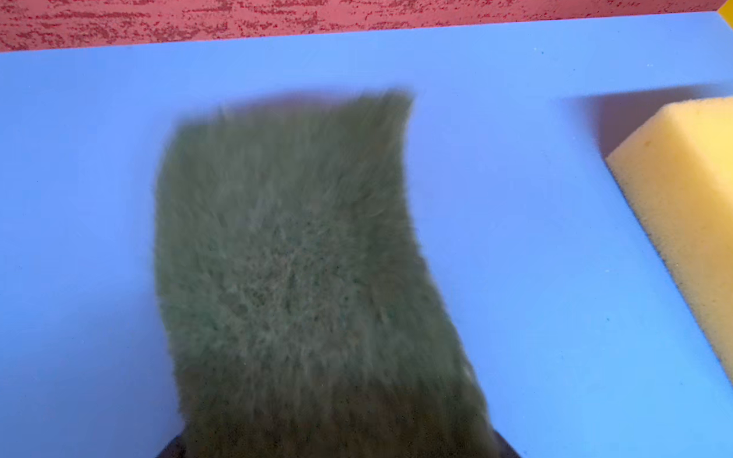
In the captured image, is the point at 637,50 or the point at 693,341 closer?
the point at 693,341

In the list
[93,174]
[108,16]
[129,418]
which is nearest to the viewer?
[129,418]

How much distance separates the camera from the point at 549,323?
5.26 inches

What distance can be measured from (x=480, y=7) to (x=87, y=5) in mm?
348

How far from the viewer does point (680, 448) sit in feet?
0.405

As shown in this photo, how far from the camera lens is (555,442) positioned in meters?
0.118

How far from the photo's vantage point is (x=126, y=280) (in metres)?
0.117

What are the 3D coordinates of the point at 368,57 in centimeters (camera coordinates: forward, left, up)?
(17.3, 0.0, 7.0)

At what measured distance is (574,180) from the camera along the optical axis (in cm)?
16.1

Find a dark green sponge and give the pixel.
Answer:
(299, 277)

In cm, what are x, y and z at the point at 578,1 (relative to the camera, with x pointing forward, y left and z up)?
(41.1, -20.9, 21.2)

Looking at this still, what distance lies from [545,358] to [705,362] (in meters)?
0.055

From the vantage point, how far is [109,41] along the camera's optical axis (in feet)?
1.087

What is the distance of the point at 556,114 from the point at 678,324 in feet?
0.283

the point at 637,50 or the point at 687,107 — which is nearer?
the point at 687,107

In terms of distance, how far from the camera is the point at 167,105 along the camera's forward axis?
0.147 meters

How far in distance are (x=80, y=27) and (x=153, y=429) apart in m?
0.352

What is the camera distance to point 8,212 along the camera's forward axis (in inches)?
4.69
